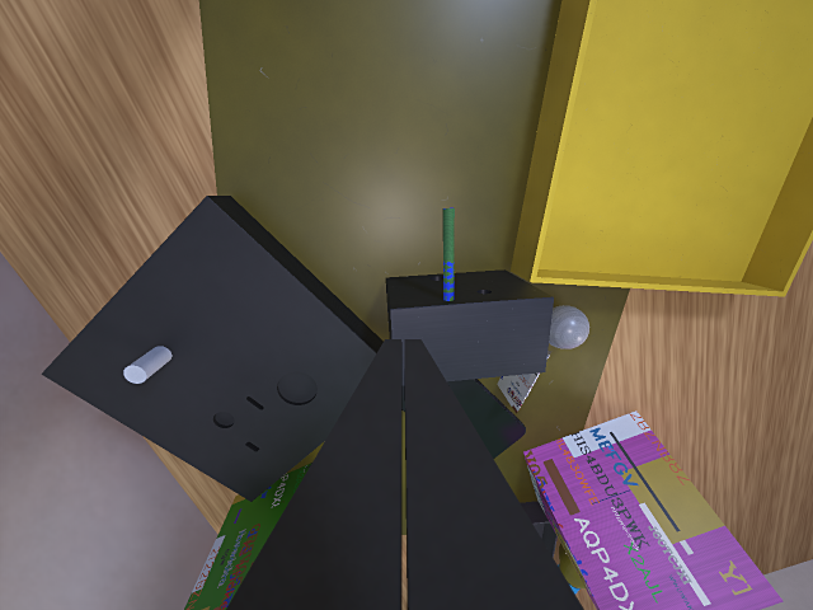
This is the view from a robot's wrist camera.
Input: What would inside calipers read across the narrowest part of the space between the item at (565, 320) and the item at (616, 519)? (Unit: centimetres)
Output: Around 13 centimetres
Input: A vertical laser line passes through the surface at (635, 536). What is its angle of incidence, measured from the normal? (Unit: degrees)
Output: Around 60°
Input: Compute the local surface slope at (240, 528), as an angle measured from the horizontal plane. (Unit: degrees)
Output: Around 90°
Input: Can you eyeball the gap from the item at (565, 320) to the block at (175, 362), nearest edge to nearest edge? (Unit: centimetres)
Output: Around 13 centimetres
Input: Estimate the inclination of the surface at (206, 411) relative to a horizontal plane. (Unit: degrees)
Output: Around 1°
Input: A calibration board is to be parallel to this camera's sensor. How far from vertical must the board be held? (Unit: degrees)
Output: Around 70°
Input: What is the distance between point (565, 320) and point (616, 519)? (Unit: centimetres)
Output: Around 21 centimetres
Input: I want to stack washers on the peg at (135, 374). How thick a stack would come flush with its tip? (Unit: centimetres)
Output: Around 3 centimetres
